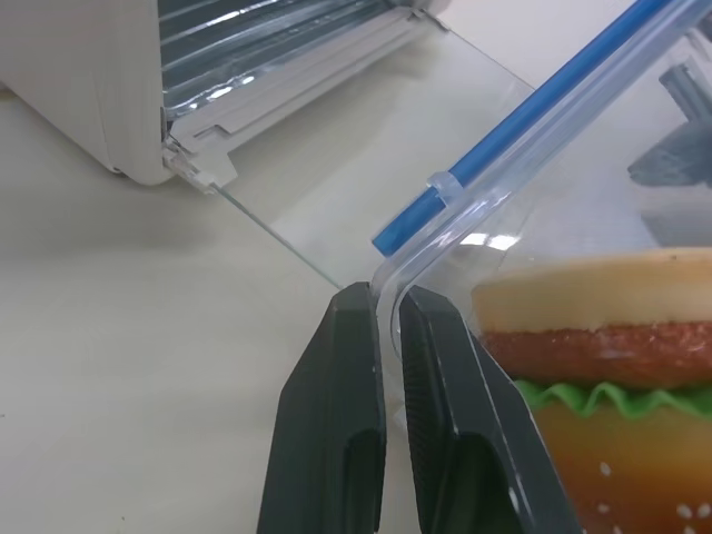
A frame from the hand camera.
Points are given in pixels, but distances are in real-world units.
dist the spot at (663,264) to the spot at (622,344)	23 mm
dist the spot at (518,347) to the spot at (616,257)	38 mm
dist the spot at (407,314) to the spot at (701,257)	75 mm
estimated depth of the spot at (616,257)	113 mm
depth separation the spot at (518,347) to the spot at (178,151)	44 mm
